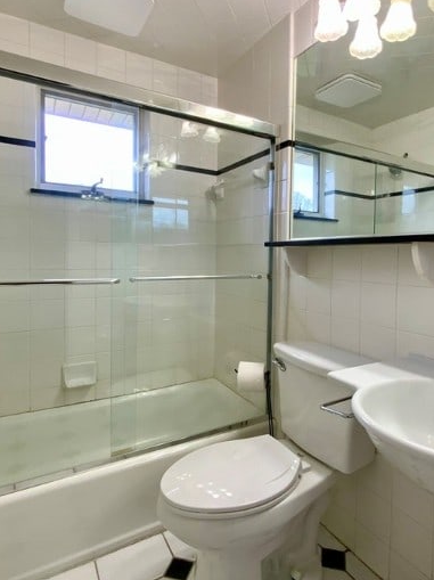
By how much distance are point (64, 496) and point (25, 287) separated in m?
1.07

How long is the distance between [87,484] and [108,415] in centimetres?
54

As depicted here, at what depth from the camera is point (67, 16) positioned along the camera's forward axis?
5.64 feet

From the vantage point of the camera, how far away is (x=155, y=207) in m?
1.85

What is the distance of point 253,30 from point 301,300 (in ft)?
4.68

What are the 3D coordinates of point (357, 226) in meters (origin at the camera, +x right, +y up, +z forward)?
(0.57, 0.26, 1.32)

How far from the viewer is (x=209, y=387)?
2.12 m

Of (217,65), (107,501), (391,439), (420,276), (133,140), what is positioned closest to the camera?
(391,439)

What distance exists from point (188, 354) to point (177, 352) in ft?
0.27

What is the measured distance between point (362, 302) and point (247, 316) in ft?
2.61

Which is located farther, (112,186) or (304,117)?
(112,186)

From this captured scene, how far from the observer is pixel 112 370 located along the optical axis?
2.04 m

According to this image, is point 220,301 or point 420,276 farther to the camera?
point 220,301

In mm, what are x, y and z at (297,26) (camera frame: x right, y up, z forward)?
(390, 1254, 1521)

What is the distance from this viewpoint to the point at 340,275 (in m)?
1.37

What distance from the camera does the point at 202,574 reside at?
1137 millimetres

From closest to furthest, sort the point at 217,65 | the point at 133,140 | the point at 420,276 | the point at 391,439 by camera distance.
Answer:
the point at 391,439 < the point at 420,276 < the point at 133,140 < the point at 217,65

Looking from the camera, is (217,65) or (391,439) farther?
(217,65)

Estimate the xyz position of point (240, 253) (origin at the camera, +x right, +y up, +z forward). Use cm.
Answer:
(15, 22, 198)

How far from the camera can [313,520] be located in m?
1.25

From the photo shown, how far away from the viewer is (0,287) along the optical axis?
1.91m

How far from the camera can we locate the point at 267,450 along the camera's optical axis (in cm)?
127

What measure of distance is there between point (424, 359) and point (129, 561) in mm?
1304
